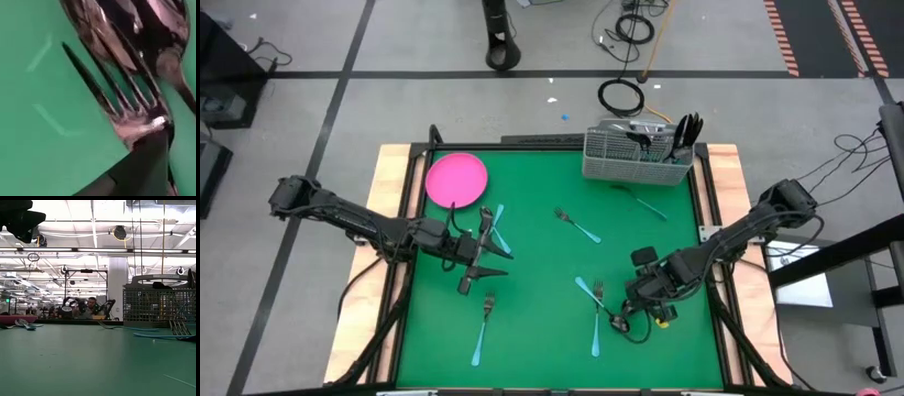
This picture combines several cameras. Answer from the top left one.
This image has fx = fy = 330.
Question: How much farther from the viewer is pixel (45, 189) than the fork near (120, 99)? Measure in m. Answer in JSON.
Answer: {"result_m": 0.02}

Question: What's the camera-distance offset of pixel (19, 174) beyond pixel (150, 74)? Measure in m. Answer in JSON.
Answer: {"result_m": 0.03}

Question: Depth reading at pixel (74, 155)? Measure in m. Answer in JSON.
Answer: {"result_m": 0.16}

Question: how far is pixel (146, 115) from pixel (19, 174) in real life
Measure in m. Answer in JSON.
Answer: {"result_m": 0.06}

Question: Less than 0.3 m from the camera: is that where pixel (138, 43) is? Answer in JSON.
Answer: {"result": true}

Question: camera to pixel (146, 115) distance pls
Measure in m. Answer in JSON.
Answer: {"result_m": 0.14}

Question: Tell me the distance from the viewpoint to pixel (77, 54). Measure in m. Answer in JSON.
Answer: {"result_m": 0.14}

